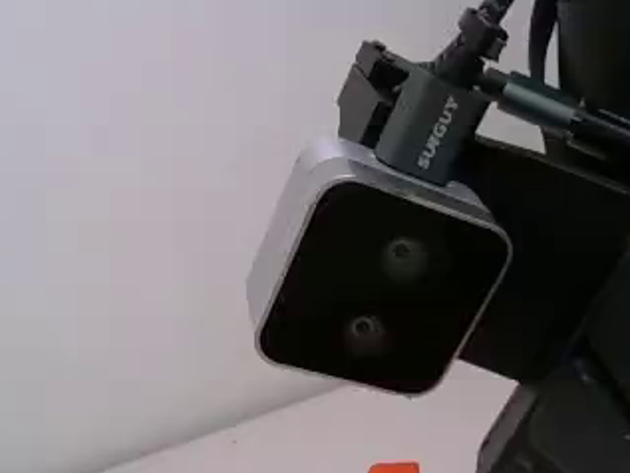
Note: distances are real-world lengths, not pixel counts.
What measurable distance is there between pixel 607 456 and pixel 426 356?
0.044 meters

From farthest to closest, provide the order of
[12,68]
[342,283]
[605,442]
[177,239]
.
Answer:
[177,239] → [12,68] → [342,283] → [605,442]

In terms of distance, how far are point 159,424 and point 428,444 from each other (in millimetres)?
340

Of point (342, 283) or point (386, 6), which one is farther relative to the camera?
point (386, 6)

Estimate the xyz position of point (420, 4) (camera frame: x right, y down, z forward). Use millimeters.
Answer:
(112, -241, 836)

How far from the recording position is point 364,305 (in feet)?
0.498

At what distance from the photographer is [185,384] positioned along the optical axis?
923 millimetres

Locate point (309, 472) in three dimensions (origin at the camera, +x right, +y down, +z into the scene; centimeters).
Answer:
(-0.6, 24.6, 79.8)

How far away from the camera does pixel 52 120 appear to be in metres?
0.817

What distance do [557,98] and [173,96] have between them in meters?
0.671

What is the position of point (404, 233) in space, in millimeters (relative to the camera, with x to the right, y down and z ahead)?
(17, 0, 147)

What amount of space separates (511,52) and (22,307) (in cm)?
59.6

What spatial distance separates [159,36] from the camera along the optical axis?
80.9cm

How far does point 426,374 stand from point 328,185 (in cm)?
4.6

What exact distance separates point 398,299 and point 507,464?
0.147 ft

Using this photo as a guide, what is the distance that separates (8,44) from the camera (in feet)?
2.597

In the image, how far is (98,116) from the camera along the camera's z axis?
0.822m

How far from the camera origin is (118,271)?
34.29 inches

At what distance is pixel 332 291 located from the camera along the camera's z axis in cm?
15.0

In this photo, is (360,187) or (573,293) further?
(573,293)

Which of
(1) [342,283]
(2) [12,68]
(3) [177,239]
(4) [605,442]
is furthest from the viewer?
(3) [177,239]

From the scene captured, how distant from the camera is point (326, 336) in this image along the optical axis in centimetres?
15.3

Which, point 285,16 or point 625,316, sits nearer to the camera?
point 625,316
